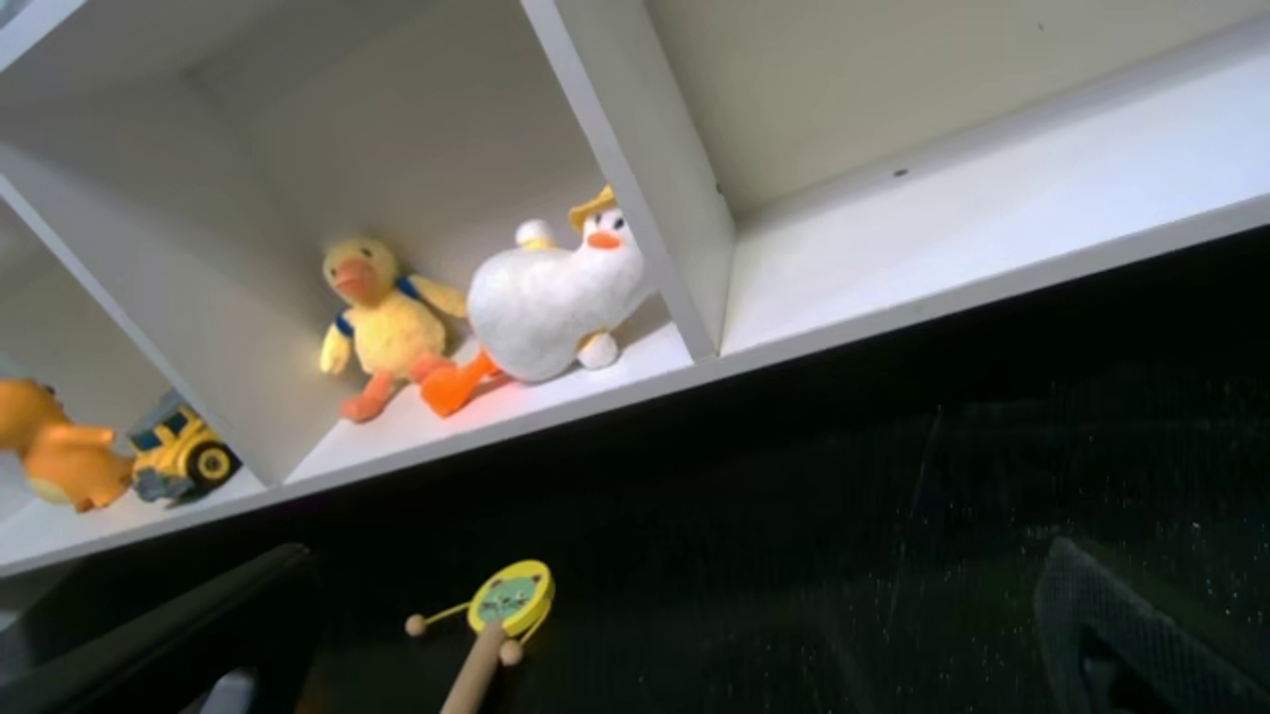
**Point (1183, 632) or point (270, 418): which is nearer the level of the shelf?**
point (270, 418)

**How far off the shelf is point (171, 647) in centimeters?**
11.9

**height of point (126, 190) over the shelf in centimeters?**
19.7

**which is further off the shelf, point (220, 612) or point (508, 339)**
point (220, 612)

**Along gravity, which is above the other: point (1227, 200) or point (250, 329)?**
point (250, 329)

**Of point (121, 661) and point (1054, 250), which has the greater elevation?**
point (121, 661)

